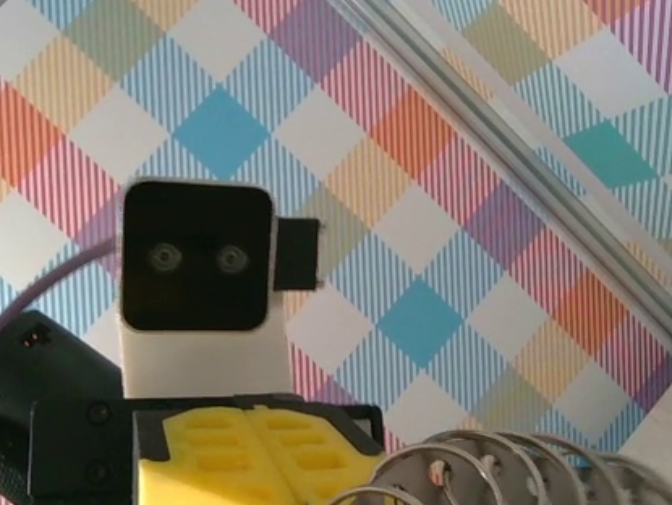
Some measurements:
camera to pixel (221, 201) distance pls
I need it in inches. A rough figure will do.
7 in

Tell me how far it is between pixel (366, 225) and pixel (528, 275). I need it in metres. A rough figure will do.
0.24 m

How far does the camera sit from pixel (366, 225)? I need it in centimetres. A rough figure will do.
83 cm

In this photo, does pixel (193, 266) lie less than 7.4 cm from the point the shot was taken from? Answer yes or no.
no

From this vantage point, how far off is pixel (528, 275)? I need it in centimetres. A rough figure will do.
88 cm

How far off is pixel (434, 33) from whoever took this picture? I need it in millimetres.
802 mm

